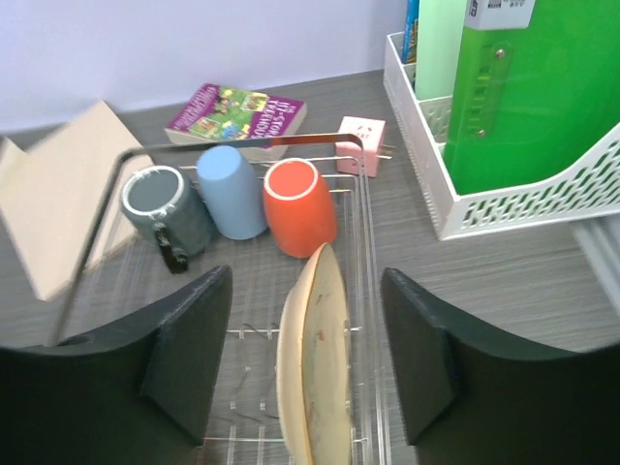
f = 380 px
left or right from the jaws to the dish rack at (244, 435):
left
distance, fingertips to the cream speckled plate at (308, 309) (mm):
113
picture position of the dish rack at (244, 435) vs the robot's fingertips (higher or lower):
lower
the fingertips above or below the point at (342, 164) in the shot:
below
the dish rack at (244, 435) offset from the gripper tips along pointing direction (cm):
0.7
